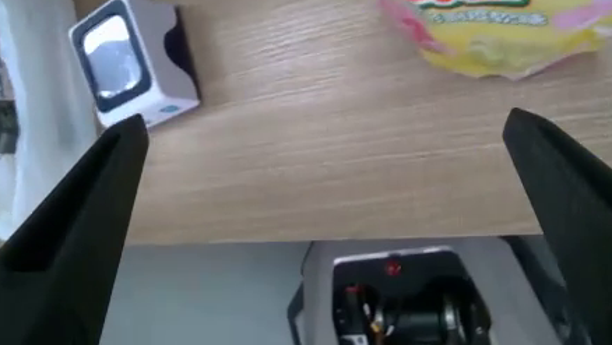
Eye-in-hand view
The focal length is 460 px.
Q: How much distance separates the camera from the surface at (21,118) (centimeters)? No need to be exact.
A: Roughly 47 centimeters.
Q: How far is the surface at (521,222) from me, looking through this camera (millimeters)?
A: Roughly 332 millimeters.
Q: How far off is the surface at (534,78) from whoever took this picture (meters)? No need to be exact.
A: Roughly 0.32 meters.
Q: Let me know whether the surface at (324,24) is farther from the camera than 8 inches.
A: Yes.
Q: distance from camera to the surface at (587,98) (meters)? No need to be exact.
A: Roughly 0.31 meters.
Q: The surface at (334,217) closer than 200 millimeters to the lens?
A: No.
